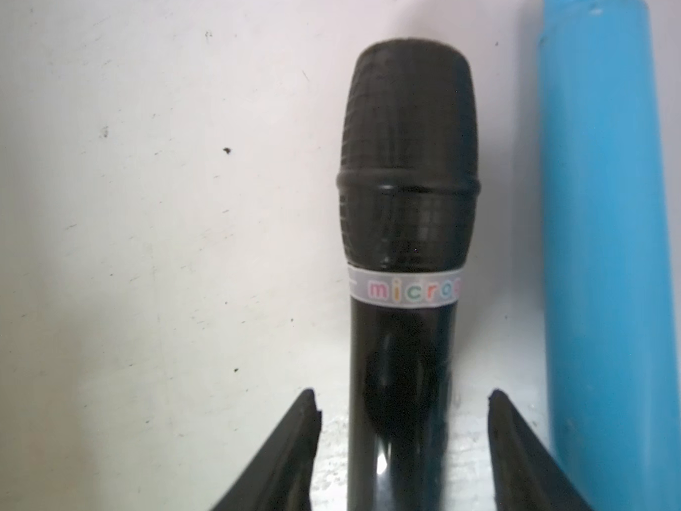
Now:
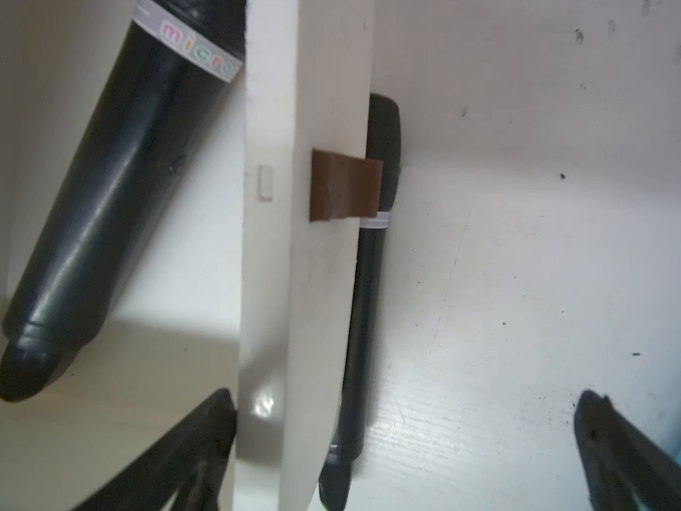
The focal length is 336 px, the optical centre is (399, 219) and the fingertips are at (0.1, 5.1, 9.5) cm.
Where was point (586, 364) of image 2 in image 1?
[343, 373]
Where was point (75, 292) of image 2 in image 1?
out of view
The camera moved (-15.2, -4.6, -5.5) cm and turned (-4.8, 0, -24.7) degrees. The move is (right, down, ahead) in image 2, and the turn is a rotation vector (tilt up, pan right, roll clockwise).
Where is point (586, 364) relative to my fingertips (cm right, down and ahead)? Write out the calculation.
Same point in image 1: (343, 373)
Lens distortion: small
With the camera's turn undone = (343, 373) rotated by (4.8, 0, 24.7) degrees = (293, 305)
Parallax in x = 293 - 586 = -293 px
Pixels from centre = 293 - 399 = -106 px
Depth = (focal length * move right - pixels from centre * move ahead) / parallax = (336 * (-15.2) - (-106) * (-5.5)) / (-293) = (-5107.2 - 583) / (-293) = -5690.2 / (-293) = 19.4 cm
Right of the camera ~ 10.8 cm
Down from the camera ~ 7.8 cm
Offset = (right, down, depth) - fingertips = (10.8, 7.8, 19.4) - (0.1, 5.1, 9.5) = (10.7, 2.7, 9.9) cm
Between the fingers? no
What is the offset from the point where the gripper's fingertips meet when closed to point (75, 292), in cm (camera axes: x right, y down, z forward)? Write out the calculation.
Same point in image 1: out of view, so can't triangulate
Estimated depth ~ 20.5 cm
Right of the camera ~ -19.8 cm
Down from the camera ~ 4.2 cm
Offset = (right, down, depth) - fingertips = (-19.8, 4.2, 20.5) - (0.1, 5.1, 9.5) = (-19.9, -0.9, 11.0) cm
Between the fingers? no
